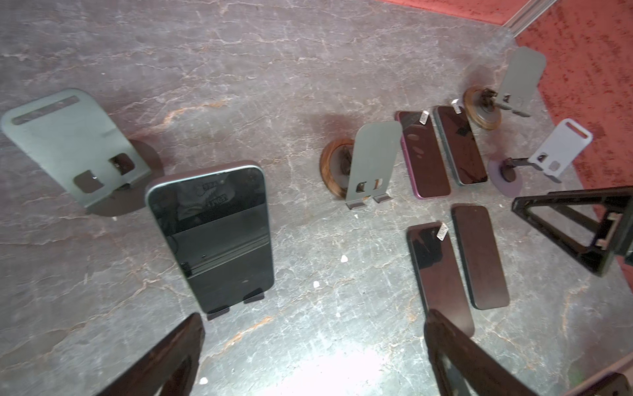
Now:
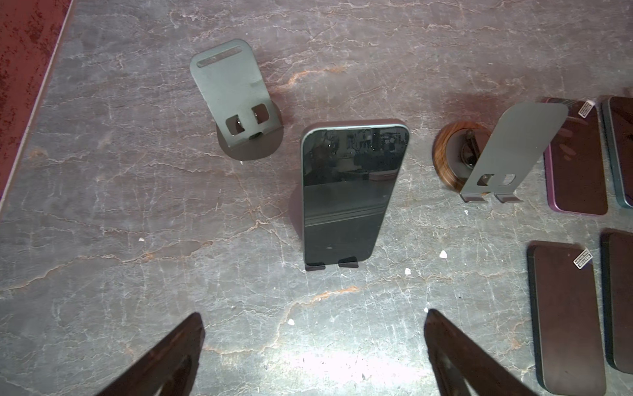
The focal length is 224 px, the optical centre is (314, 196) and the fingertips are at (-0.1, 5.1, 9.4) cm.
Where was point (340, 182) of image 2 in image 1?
[214, 222]
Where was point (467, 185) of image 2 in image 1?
[348, 194]
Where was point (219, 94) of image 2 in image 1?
[55, 151]
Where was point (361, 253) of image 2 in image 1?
[263, 284]
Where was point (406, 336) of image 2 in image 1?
[324, 346]
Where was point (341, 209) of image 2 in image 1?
[224, 250]
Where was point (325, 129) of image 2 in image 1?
[168, 183]
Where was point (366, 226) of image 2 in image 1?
[256, 259]
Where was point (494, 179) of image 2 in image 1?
[367, 185]
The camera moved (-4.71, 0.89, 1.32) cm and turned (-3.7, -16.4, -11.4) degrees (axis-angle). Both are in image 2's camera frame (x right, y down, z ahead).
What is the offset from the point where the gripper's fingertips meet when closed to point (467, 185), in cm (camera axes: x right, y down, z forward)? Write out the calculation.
Same point in image 1: (348, 194)
Lens distortion: small
Without the rotation = (348, 194) rotated by (3.7, 16.4, 11.4) degrees = (419, 193)
Shift in x = 419 - 467 = -48 px
Pixels from centre = 419 - 314 = 105 px
Depth = (focal length × move right - pixels from centre × move ahead) / shift = (224 × (-4.71) - 105 × 1.32) / (-48) = (-1055.04 - 138.6) / (-48) = -1193.64 / (-48) = 24.9 cm
Right of the camera ≈ 17.1 cm
Down from the camera ≈ -1.1 cm
Offset = (right, down, depth) - fingertips = (17.1, -1.1, 24.9) - (-0.1, 5.1, 9.4) = (17.2, -6.2, 15.5) cm
Between the fingers? no
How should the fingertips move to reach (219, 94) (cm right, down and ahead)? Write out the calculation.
Same point in image 1: (55, 151)
Lens distortion: small
Without the rotation = (55, 151) rotated by (3.7, 16.4, 11.4) degrees = (178, 113)
Shift in x = 178 - 219 = -41 px
Pixels from centre = 178 - 314 = -136 px
Depth = (focal length × move right - pixels from centre × move ahead) / shift = (224 × (-4.71) - (-136) × 1.32) / (-41) = (-1055.04 - (-179.52)) / (-41) = -875.52 / (-41) = 21.4 cm
Right of the camera ≈ -9.2 cm
Down from the camera ≈ -9.2 cm
Offset = (right, down, depth) - fingertips = (-9.2, -9.2, 21.4) - (-0.1, 5.1, 9.4) = (-9.1, -14.3, 12.0) cm
Between the fingers? no
